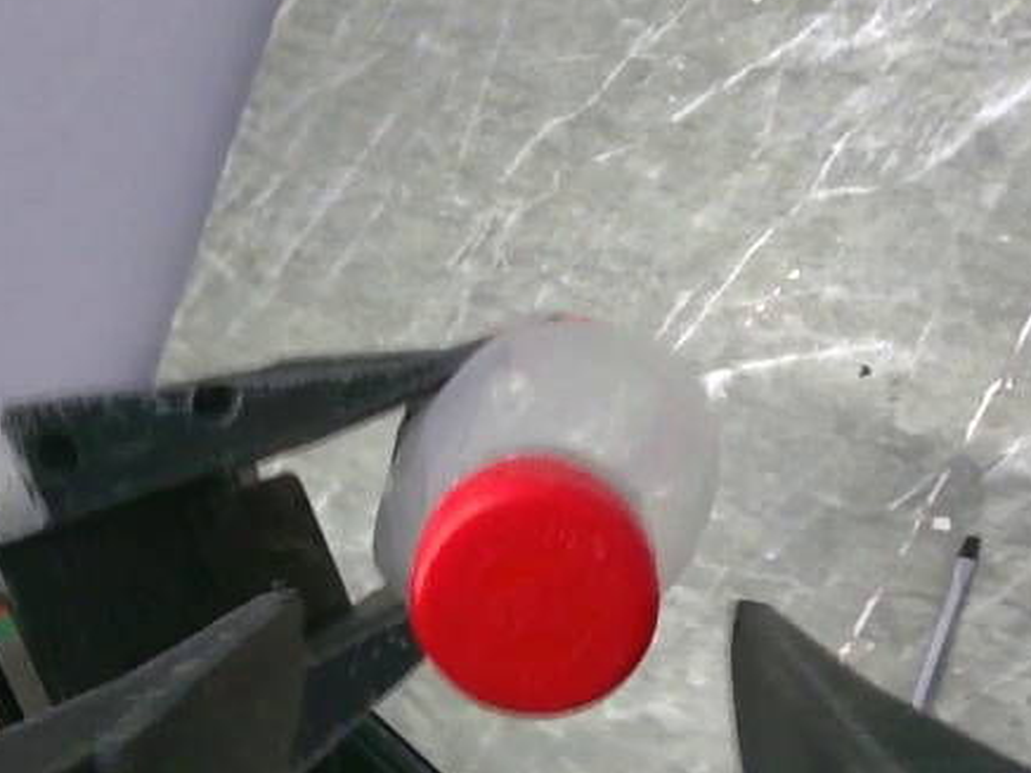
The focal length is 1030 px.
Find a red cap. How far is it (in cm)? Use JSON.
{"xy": [537, 575], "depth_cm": 12.8}
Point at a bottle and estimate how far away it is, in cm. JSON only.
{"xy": [552, 473], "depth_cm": 12.8}
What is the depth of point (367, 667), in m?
0.21
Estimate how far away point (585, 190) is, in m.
0.53
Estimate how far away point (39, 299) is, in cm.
65.3
